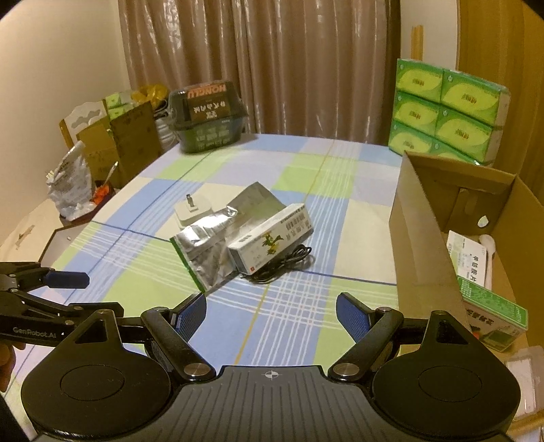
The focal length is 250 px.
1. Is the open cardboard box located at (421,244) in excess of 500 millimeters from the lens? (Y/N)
N
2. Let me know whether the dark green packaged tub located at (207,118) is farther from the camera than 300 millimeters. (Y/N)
Y
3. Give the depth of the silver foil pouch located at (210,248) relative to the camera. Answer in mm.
313 millimeters
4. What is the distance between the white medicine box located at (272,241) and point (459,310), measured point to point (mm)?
236 millimeters
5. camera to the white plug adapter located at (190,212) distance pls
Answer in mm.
392 millimeters
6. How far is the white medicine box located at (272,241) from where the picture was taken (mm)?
325 millimeters
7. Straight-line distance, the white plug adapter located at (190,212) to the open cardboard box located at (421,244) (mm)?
328 millimeters
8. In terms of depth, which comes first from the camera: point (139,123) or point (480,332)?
point (480,332)
